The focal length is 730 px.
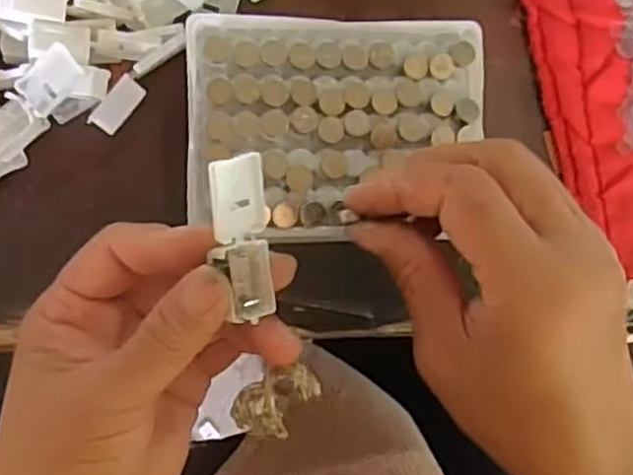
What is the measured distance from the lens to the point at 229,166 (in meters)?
0.230

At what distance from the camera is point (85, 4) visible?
0.309m

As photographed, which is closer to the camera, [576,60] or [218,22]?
[218,22]

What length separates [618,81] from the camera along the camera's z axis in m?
0.369

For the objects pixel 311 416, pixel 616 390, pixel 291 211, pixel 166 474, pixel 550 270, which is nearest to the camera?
pixel 550 270

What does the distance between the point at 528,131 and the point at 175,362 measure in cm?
21.6

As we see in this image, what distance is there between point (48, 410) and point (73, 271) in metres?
0.048

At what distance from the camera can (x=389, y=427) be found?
41.4cm

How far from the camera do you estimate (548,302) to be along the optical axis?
219 millimetres

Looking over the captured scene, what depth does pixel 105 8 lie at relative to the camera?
0.313m

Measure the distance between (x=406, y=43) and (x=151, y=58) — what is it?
0.111 meters

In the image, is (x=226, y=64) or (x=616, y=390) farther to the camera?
(x=226, y=64)

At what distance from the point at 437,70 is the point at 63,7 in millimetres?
162

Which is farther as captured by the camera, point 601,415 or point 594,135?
point 594,135

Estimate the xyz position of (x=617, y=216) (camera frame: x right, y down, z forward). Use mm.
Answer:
(144, -10, 362)

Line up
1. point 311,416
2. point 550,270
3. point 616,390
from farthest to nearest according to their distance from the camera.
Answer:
point 311,416
point 616,390
point 550,270

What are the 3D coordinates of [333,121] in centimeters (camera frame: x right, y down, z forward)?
(0.7, -4.9, 30.9)

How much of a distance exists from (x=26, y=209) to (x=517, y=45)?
24.6 centimetres

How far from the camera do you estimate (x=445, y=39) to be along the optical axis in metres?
0.328

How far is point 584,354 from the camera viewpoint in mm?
231

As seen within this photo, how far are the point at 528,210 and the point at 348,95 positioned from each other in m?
0.108

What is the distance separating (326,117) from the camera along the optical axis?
1.013ft

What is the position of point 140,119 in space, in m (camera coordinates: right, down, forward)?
(-0.080, -0.053, 0.327)
